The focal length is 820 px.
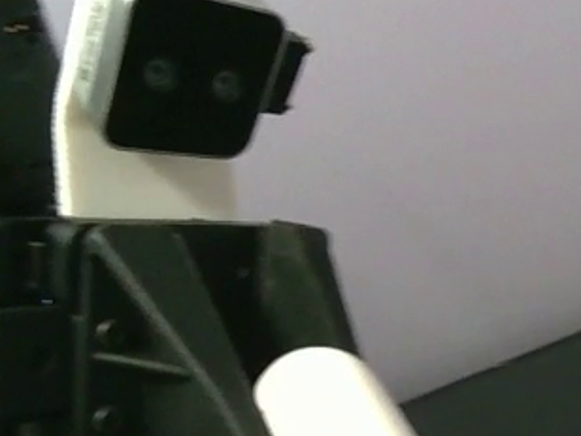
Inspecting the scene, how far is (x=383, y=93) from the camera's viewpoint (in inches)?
30.11

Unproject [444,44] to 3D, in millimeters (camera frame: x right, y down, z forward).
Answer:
(147, -164, 774)

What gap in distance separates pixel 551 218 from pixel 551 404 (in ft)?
0.743

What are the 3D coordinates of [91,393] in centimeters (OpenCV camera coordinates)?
(-4.5, 4.1, 19.9)

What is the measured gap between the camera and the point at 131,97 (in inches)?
8.02

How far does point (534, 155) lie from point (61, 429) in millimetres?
711

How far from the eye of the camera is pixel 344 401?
171 mm

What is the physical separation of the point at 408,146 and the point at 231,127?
0.583 meters

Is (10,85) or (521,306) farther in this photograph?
(521,306)

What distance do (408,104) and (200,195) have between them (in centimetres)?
57.6

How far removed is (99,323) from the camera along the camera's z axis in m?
0.198

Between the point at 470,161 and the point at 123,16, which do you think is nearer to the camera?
the point at 123,16

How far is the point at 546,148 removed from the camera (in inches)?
33.08

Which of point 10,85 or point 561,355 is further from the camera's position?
point 561,355

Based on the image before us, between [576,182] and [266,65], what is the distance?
0.721 meters

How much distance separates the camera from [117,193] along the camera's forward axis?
0.709ft

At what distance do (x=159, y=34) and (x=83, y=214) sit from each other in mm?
48

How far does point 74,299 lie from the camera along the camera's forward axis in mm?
202

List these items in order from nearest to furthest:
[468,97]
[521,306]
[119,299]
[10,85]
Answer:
[119,299]
[10,85]
[468,97]
[521,306]

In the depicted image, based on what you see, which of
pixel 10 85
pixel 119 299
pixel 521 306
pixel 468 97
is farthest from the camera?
pixel 521 306

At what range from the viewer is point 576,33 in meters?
0.818

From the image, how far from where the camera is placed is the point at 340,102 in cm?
75.4

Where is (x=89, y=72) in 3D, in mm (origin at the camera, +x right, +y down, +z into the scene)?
(-45, -34, 206)
